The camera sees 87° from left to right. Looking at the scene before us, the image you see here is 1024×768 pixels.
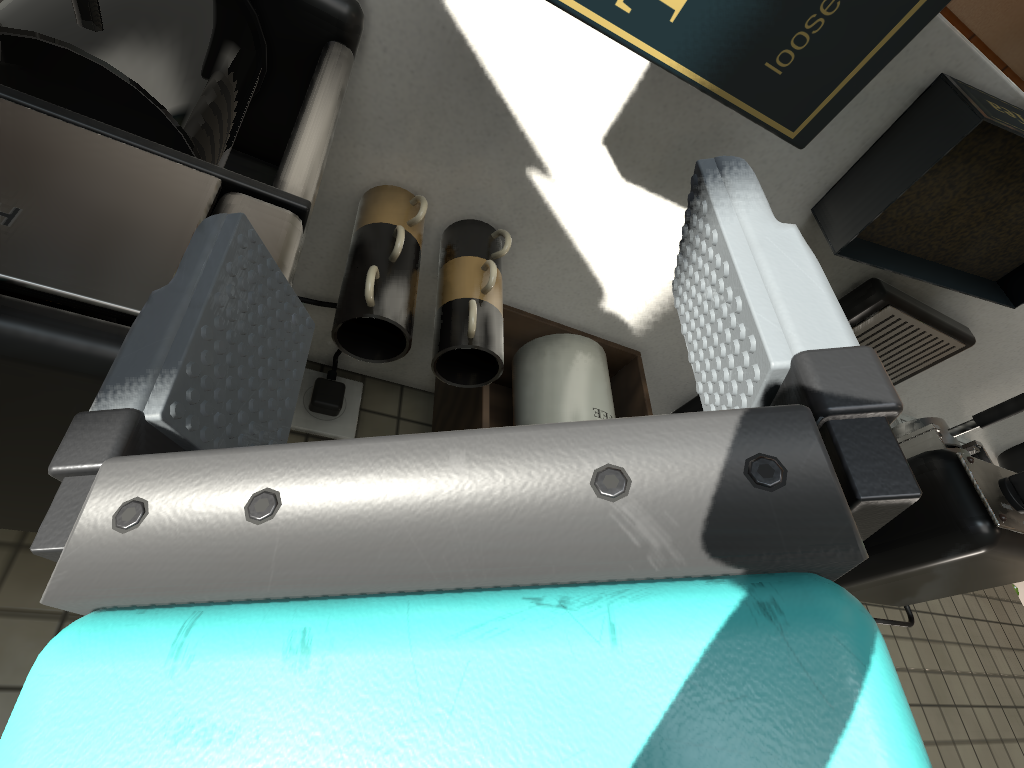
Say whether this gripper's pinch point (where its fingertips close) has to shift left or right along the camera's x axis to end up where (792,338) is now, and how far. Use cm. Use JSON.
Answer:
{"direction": "right", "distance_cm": 5.0}

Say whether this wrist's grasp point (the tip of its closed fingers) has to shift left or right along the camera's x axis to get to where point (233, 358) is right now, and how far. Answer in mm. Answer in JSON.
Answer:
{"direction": "left", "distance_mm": 47}

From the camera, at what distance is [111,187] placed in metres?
0.197

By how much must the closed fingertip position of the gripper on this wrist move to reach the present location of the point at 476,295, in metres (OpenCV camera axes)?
(-0.021, -0.043, 0.322)

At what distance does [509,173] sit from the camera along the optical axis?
464 millimetres

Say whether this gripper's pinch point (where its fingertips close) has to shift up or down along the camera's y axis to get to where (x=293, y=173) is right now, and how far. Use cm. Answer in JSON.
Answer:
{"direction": "up", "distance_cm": 7.3}

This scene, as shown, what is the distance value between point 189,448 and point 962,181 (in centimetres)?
59.0

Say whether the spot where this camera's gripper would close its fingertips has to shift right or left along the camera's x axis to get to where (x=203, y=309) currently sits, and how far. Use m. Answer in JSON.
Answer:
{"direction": "left", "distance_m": 0.049}

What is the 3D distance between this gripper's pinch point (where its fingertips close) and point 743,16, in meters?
0.272

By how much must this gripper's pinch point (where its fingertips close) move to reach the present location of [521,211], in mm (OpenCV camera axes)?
(17, -129, 370)

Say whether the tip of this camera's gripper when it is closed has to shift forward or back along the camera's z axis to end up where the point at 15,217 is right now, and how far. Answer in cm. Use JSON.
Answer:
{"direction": "forward", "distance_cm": 4.7}

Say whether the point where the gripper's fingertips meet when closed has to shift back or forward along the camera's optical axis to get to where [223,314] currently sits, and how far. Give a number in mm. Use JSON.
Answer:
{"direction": "back", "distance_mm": 22}

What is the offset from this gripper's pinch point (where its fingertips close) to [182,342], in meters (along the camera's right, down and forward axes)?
(-0.050, 0.024, -0.032)

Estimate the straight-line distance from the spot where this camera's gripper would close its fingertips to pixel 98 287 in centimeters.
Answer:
13.6

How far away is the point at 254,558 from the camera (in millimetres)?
64

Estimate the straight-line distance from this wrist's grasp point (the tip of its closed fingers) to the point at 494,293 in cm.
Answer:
34.0

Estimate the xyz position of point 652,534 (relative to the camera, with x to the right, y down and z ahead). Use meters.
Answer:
(0.016, 0.017, 0.060)

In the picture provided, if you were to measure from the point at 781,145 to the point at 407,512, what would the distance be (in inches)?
19.67

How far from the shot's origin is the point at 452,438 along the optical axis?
0.070 meters

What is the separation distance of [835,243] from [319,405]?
545 millimetres
